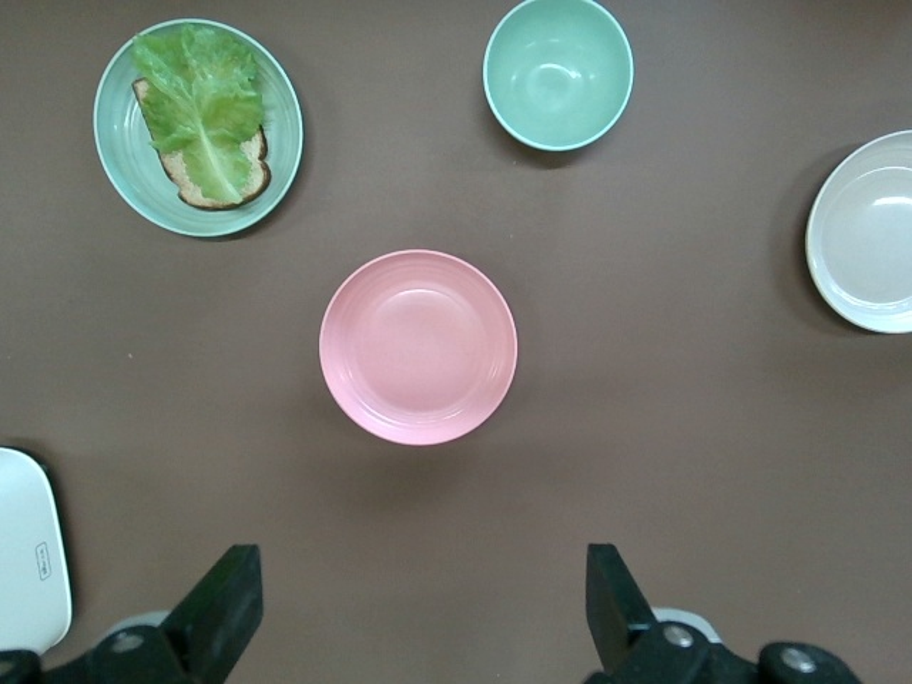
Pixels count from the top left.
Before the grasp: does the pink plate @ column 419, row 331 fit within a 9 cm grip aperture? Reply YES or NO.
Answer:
NO
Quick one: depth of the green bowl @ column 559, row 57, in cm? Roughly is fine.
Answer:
That's 53 cm.
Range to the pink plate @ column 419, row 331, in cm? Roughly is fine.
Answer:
57 cm, roughly.
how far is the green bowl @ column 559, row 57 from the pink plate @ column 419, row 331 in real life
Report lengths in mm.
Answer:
I get 298 mm.
